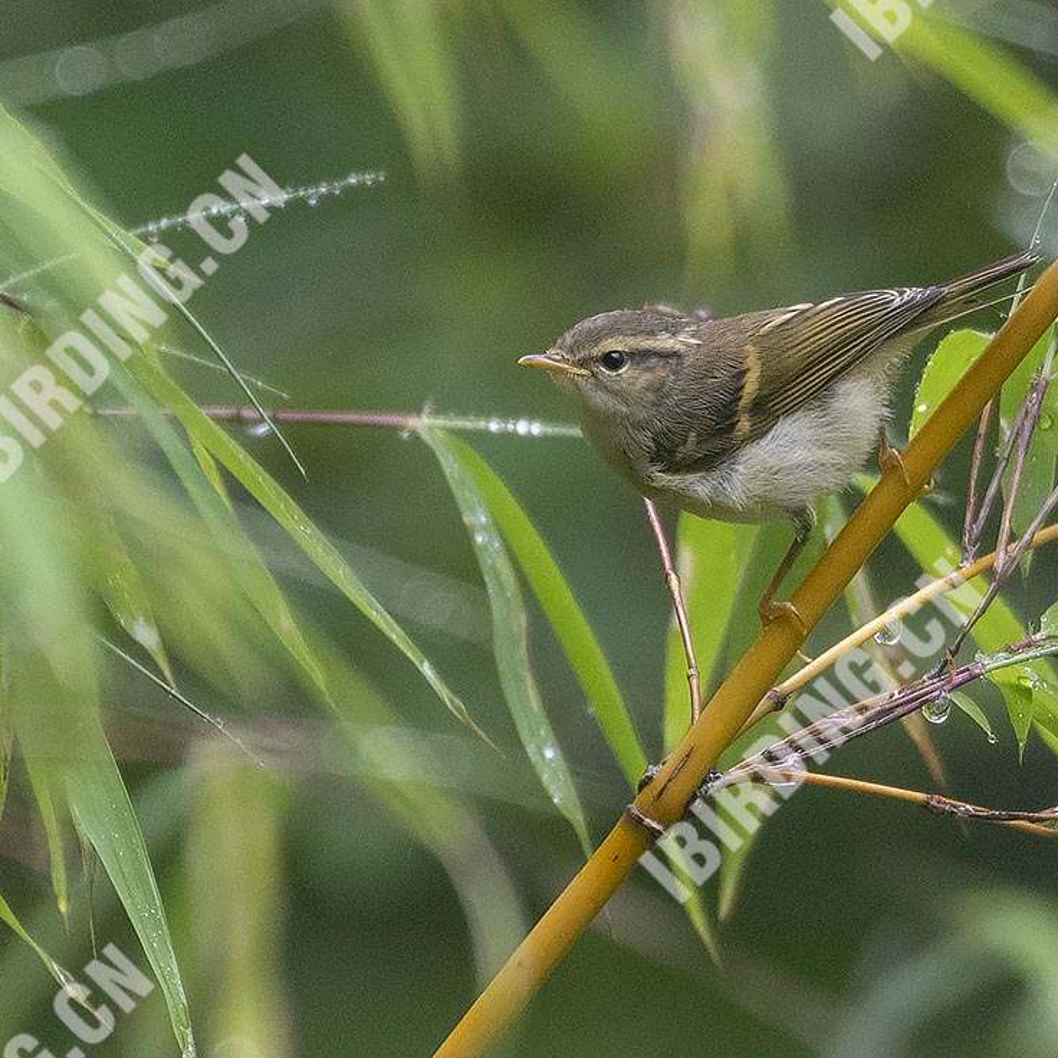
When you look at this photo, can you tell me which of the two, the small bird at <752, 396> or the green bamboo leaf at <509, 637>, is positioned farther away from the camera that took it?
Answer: the small bird
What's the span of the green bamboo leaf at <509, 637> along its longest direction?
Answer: 7.7 centimeters
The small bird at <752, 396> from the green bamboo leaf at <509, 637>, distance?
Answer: 11.5 centimeters
